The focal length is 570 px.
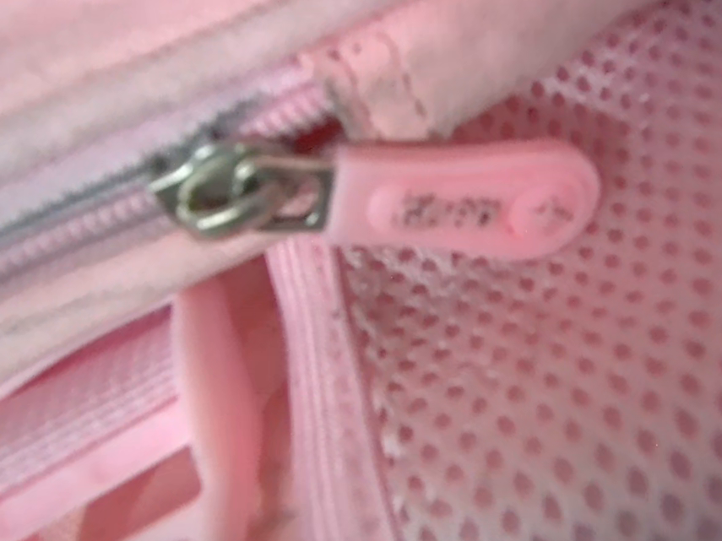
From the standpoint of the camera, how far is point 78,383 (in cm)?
7.8

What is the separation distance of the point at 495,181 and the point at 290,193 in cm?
2.0

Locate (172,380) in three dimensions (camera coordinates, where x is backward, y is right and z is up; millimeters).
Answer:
(-73, -22, -12)

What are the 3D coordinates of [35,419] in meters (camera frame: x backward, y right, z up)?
(-0.078, -0.040, -0.017)

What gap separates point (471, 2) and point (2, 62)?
4.6 centimetres

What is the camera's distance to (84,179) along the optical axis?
59mm

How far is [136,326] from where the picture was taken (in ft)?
0.253

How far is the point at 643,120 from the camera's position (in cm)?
6.1

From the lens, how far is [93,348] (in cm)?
7.9

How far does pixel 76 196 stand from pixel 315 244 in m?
0.024

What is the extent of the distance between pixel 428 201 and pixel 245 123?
0.019 m

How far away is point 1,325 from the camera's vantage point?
7.2cm

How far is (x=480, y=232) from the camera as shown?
60mm

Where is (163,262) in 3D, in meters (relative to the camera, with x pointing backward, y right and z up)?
(-0.067, -0.022, 0.001)

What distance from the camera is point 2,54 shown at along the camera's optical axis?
5.9 centimetres

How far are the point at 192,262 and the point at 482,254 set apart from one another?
33mm

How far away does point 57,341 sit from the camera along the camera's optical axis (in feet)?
0.243

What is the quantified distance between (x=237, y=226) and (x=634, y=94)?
4.6cm
